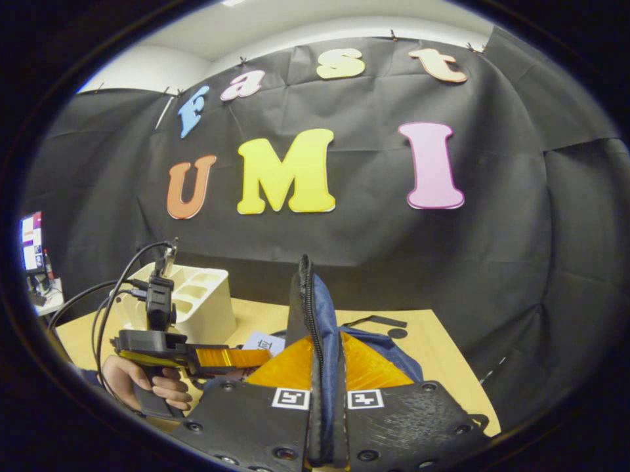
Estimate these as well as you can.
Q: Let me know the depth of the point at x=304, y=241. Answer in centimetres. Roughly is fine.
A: approximately 67 centimetres
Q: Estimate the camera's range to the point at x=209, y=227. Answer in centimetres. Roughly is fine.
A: approximately 79 centimetres
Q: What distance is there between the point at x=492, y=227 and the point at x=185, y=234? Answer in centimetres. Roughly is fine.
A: approximately 113 centimetres
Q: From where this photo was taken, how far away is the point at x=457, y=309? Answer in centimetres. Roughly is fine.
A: approximately 54 centimetres
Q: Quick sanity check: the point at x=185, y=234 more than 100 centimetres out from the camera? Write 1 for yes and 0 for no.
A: 0
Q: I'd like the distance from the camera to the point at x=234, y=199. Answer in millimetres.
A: approximately 755 millimetres
